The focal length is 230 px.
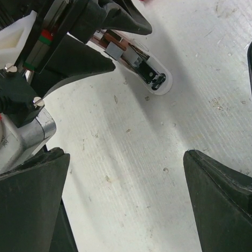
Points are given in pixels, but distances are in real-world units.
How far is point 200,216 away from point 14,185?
89 millimetres

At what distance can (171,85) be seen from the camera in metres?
0.234

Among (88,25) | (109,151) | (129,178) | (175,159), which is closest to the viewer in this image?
(88,25)

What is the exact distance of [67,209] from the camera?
12.96 inches

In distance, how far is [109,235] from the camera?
0.914 ft

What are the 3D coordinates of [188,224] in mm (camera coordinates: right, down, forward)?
(59, 93, 217)

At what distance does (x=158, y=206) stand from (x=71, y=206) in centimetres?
14.3

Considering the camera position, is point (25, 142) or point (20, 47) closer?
point (25, 142)

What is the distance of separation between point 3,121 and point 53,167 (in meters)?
0.035

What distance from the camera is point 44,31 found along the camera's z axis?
0.134 m

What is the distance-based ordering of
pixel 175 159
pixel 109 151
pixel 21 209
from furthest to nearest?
pixel 109 151, pixel 175 159, pixel 21 209

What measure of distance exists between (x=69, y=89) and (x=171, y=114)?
171 millimetres

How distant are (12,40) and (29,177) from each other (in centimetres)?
8.3

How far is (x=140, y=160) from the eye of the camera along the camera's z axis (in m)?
0.254

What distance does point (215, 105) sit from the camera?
206 millimetres

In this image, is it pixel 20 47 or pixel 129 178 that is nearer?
pixel 20 47

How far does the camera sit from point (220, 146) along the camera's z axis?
202 millimetres

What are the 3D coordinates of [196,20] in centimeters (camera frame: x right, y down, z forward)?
(6.7, -10.0, 22.0)

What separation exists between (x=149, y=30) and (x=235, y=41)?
0.079 m

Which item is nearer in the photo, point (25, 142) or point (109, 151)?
point (25, 142)

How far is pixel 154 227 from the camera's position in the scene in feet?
0.787

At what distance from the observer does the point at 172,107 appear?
0.232 metres

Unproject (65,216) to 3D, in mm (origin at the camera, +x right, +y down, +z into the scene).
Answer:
(-86, 130, 332)
